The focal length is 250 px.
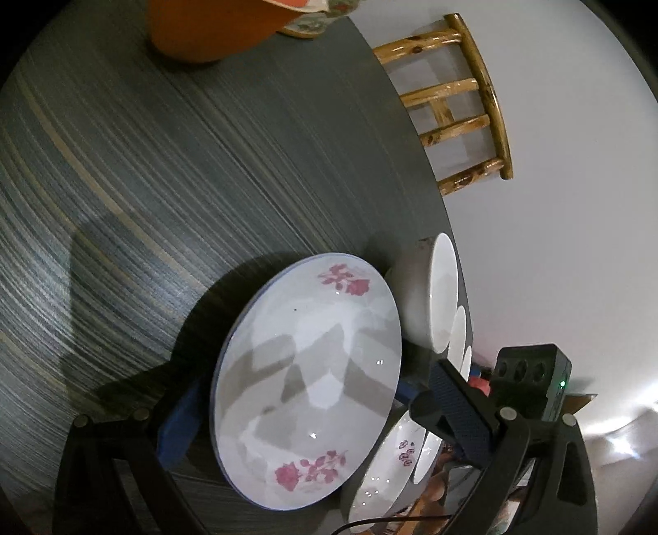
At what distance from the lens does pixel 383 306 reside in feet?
0.518

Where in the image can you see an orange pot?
(197, 29)

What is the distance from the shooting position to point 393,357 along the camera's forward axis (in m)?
0.166

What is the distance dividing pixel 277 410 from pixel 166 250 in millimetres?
100

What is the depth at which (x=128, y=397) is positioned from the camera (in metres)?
0.080

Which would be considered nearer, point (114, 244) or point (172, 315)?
point (114, 244)

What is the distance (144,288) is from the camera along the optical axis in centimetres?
9.1

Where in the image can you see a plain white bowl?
[423, 296]

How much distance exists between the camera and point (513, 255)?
2.073 ft

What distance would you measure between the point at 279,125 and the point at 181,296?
12.3 cm

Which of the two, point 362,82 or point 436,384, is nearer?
point 436,384

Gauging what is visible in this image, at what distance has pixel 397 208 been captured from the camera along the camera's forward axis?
27.3 cm

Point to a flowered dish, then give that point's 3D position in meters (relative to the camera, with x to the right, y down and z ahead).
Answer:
(391, 460), at (0.084, 0.225, 0.254)

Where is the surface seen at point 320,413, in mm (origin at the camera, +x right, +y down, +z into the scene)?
(-3, 84, 146)

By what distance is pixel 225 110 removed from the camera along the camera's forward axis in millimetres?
114

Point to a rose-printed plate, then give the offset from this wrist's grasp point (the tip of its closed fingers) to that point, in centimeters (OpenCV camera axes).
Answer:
(309, 370), offset (-0.9, 1.7, 1.1)

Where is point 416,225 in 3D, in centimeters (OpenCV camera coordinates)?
(12.3, -7.6, 32.0)

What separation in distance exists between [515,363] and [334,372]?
0.449 feet

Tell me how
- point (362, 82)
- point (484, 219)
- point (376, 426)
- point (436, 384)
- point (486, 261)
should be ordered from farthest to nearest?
point (486, 261)
point (484, 219)
point (362, 82)
point (376, 426)
point (436, 384)

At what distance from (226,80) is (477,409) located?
20.4cm

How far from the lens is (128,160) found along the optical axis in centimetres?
7.9
